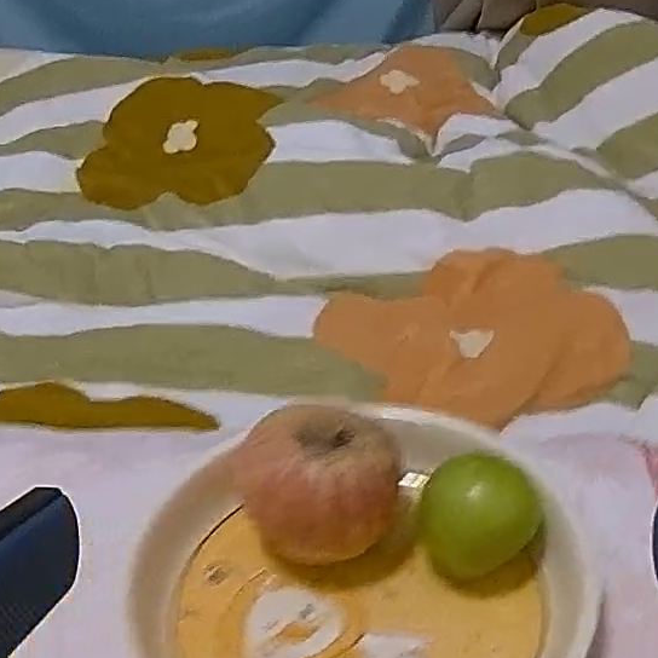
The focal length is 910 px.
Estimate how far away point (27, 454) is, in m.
0.47
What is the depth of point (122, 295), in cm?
88.2
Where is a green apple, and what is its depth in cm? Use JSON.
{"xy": [475, 502], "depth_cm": 36.4}
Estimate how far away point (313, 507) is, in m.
0.36
